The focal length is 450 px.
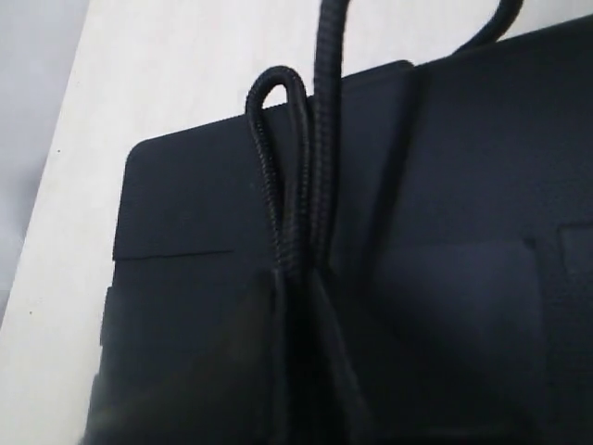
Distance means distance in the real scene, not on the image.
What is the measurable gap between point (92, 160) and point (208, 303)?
25.0 cm

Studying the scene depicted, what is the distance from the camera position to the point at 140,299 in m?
0.20

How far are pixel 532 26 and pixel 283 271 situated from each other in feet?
0.51

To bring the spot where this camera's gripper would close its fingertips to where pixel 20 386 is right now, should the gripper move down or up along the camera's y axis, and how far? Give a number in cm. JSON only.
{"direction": "down", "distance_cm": 10.9}

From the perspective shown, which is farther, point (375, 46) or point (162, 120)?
point (162, 120)

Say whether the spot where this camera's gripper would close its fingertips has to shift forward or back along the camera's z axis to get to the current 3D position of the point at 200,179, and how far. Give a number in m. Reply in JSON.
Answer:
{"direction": "forward", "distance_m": 0.071}

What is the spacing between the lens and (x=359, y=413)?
0.06 m

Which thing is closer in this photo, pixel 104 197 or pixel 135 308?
pixel 135 308

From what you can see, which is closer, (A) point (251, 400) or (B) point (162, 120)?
(A) point (251, 400)

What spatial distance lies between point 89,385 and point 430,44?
0.953 feet

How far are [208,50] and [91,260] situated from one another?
0.17m

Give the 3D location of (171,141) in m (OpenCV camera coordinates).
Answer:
(-0.056, -0.028, 0.209)

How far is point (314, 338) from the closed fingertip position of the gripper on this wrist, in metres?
0.03

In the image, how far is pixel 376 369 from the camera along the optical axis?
69 millimetres

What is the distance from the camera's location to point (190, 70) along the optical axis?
1.057ft

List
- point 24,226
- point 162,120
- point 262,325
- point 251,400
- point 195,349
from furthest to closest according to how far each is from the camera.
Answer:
1. point 24,226
2. point 162,120
3. point 195,349
4. point 262,325
5. point 251,400

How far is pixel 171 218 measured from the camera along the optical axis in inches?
7.69

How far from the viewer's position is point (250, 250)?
16.4 centimetres

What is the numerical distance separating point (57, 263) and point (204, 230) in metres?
0.24

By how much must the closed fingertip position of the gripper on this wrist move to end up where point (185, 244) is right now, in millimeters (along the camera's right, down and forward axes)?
(-46, -14, 67)

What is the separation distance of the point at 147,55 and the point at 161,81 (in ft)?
0.12

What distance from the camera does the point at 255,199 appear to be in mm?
168

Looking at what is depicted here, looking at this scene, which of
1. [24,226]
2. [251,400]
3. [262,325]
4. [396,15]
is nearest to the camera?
[251,400]

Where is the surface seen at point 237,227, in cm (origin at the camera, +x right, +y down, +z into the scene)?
(-2.2, 1.0, 17.1)

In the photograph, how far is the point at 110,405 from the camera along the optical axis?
18.9cm

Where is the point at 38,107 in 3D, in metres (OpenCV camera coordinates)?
(-0.230, -0.085, 0.414)

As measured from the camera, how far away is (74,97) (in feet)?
1.36
